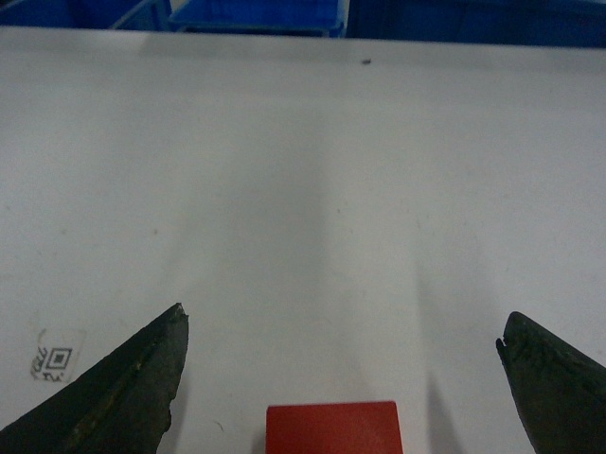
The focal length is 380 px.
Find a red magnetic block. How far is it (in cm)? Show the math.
Pixel: (365, 427)
Opposite edges: (266, 427), (399, 427)
Apparent span = 399 - 266 = 133 px
Physical span ~ 3.3 cm
Distance from the camera = focal length * physical span / apparent span = 380 * 3.3 / 133 = 9.4 cm
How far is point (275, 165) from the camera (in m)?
0.201
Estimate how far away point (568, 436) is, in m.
0.078
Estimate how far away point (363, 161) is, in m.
0.203
